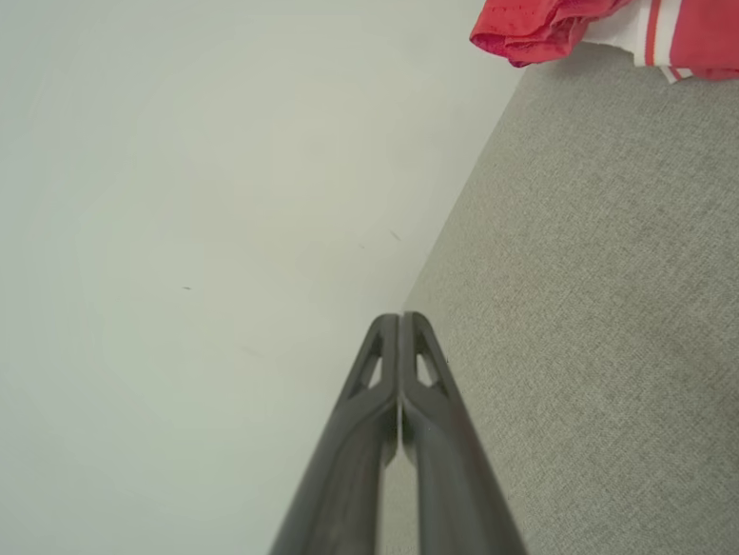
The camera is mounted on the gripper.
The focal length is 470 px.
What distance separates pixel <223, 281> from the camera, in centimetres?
Around 56.3 cm.
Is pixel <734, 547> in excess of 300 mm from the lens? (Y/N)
N
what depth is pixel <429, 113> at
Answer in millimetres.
Looks like 535 mm.
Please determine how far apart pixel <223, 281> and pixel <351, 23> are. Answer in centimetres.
Just about 31.2 cm.
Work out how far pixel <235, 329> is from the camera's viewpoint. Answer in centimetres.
The camera is 58.3 cm from pixel <235, 329>.
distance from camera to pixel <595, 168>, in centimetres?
It's 25.7 cm away.
